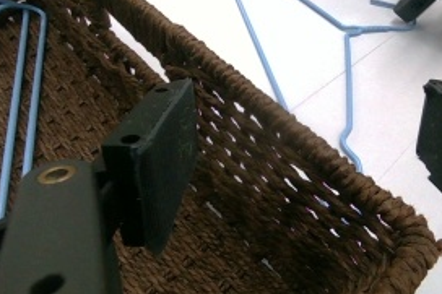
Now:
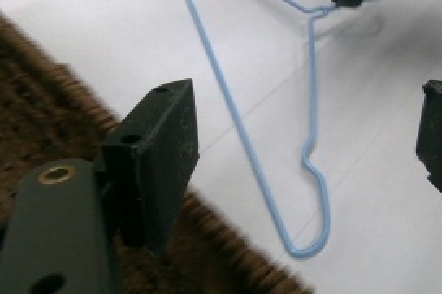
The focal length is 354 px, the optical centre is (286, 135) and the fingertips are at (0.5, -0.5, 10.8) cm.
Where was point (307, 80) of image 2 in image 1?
[344, 86]
